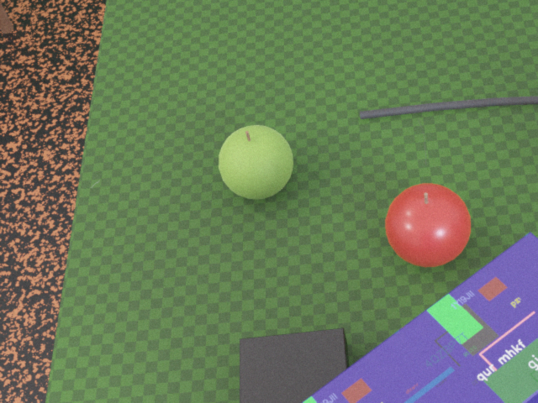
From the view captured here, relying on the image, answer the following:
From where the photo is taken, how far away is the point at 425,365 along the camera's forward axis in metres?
0.399

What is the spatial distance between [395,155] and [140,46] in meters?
0.287

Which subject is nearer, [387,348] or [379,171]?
[387,348]

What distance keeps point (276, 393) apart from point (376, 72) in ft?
1.059

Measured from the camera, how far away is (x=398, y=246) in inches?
25.92

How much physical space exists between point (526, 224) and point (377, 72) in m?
0.203

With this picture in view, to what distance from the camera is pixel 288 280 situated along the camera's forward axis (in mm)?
698

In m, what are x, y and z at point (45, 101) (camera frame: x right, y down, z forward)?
(-0.473, -0.213, 1.938)

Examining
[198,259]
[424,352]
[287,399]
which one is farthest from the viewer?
[198,259]

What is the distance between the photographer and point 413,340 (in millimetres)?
407

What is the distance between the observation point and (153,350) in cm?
68.3

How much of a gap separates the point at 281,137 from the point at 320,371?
198mm

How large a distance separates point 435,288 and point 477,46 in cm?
25.0

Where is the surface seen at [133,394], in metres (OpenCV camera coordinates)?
(-0.099, 0.140, 0.664)

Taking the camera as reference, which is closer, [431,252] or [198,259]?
[431,252]

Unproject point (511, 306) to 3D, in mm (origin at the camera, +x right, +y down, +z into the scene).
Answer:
(108, 47, 408)

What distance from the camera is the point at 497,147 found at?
2.423ft

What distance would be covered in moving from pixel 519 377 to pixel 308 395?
0.246 meters

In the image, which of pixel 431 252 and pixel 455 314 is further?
pixel 431 252

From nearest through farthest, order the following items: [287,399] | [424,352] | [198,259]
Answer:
[424,352] → [287,399] → [198,259]

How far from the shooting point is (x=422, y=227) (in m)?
0.643

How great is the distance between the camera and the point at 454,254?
0.656 m

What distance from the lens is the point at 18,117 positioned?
192.4cm
